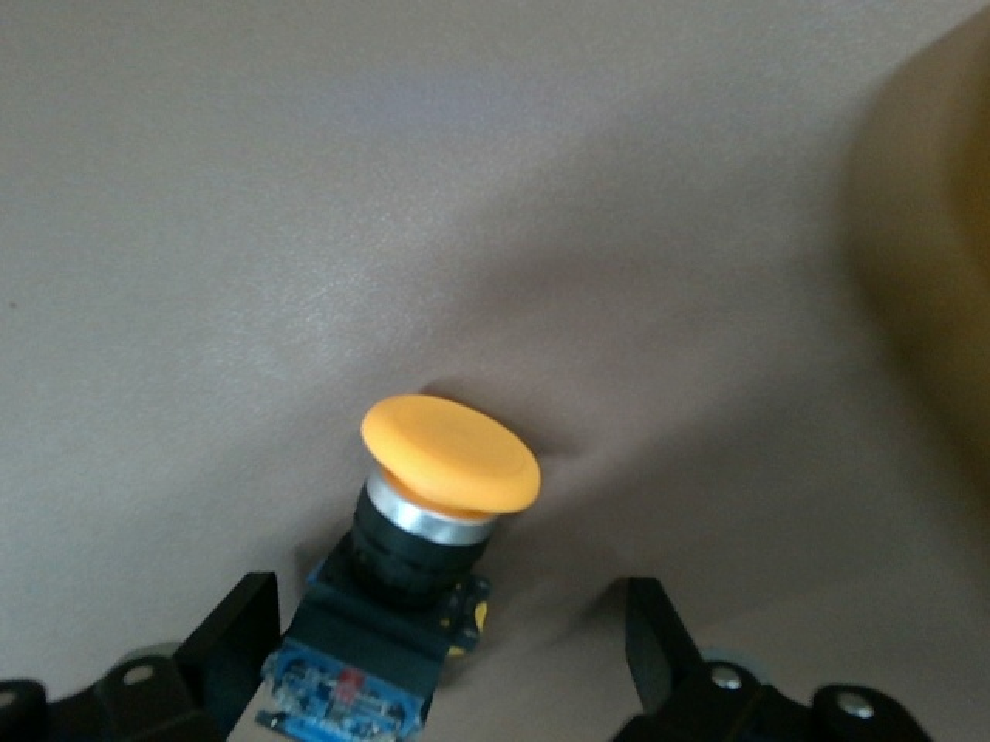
To aim directly at the yellow button near <449, 455>, the end effector must shift, in its own camera frame, up.
The yellow button near <449, 455> is at a depth of 11.9 centimeters.
